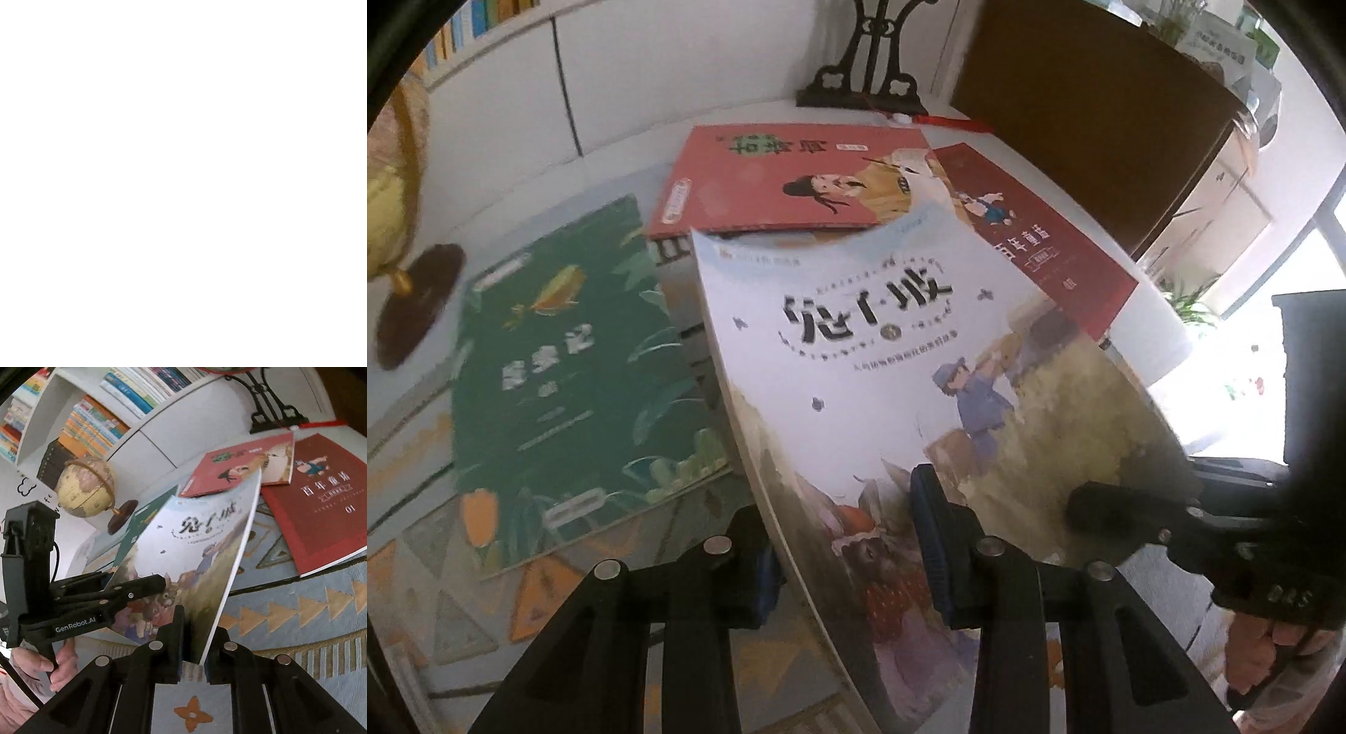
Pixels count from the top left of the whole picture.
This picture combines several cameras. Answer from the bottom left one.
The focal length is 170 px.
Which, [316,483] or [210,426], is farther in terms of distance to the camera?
[210,426]

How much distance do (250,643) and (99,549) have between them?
0.544 metres

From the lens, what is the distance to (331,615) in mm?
93

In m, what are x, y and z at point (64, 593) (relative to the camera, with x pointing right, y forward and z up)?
(-0.128, 0.150, -0.042)

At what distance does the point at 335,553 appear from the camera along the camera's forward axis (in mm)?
108

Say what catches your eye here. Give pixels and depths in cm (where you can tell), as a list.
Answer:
- dark red book (335, 500)
- globe (86, 488): 38.7 cm

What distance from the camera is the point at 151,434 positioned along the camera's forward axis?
0.419 metres

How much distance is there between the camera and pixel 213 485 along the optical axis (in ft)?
0.925

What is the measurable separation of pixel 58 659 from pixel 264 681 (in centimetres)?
19.5

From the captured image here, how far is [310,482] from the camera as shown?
0.527 ft

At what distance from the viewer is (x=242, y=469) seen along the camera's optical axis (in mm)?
254

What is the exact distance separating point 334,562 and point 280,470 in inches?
5.92

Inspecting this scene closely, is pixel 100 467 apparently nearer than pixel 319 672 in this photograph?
No

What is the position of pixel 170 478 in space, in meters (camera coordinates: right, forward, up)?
(-0.041, 0.476, 0.211)

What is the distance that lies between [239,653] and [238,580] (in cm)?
11.0

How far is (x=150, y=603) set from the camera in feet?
0.566

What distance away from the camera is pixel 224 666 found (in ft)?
0.210

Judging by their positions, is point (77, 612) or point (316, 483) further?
point (316, 483)
